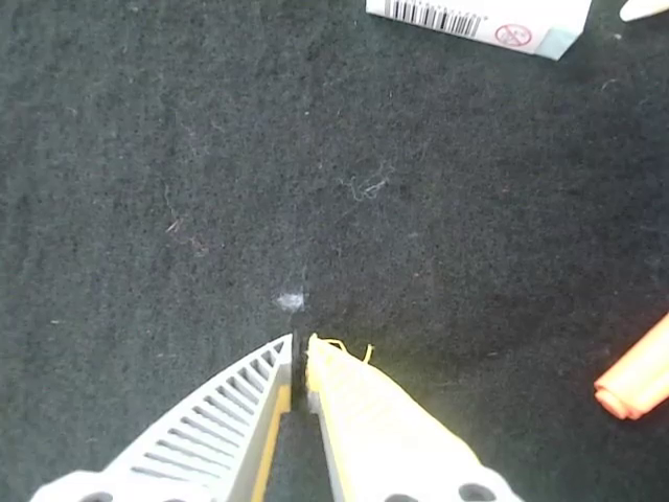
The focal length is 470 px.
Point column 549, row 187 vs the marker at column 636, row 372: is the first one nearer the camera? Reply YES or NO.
NO
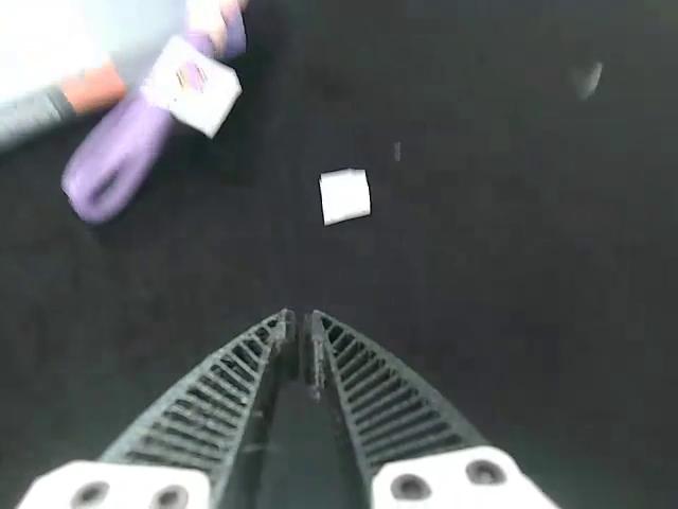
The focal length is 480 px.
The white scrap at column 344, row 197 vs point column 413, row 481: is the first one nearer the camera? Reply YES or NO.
NO
